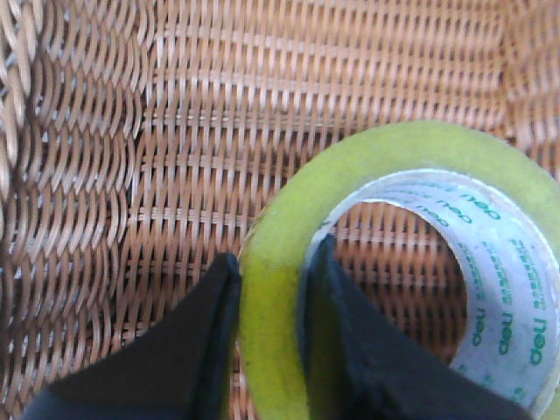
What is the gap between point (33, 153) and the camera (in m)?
0.144

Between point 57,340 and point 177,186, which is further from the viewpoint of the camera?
point 177,186

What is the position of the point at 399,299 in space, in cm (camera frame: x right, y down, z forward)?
(5.2, 4.7, 18.7)

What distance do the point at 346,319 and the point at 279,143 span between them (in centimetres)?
12.4

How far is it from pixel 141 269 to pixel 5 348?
58 millimetres

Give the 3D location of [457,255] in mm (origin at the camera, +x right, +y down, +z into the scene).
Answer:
(72, 26, 177)

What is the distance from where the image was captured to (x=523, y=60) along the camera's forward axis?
20.4cm

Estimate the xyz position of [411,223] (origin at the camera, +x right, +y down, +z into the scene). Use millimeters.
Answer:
(59, 15, 193)

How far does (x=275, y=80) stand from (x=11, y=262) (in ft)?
0.431

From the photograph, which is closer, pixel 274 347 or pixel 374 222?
pixel 274 347

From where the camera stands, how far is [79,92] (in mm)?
163

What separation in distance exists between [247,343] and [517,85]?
6.92 inches

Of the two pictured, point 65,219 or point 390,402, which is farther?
point 65,219

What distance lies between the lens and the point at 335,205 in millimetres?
118

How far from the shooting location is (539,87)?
0.196m

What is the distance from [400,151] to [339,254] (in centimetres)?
7.7

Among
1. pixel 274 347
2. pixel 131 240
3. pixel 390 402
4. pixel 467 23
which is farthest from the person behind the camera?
pixel 467 23

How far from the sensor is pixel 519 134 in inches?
7.89

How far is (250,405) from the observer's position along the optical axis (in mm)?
170

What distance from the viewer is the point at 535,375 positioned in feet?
0.417

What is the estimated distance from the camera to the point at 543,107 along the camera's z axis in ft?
0.633

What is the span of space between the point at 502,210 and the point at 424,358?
0.247 feet

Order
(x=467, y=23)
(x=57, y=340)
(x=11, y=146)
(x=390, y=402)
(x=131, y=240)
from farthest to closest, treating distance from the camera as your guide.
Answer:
1. (x=467, y=23)
2. (x=131, y=240)
3. (x=57, y=340)
4. (x=11, y=146)
5. (x=390, y=402)
